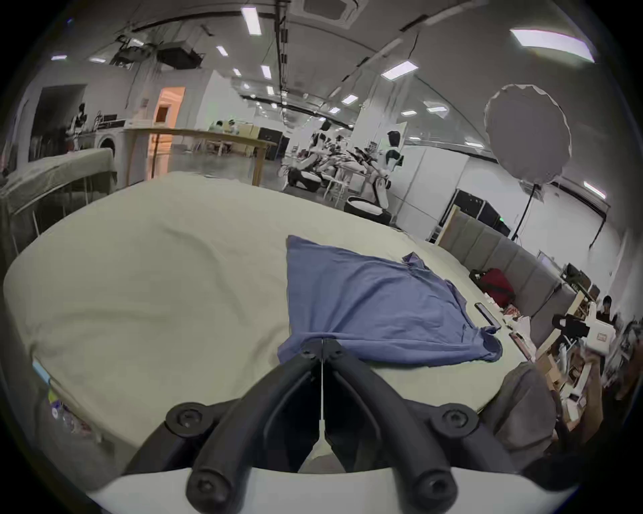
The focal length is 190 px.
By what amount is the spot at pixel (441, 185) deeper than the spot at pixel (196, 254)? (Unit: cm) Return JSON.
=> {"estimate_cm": 223.9}
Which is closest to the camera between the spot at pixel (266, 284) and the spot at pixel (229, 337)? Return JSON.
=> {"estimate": "spot at pixel (229, 337)"}
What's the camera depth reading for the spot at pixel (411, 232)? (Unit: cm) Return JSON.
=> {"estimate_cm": 318.1}
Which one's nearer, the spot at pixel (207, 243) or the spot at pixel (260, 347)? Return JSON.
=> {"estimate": "spot at pixel (260, 347)"}
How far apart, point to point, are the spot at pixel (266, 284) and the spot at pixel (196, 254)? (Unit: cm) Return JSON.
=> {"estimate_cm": 16.9}
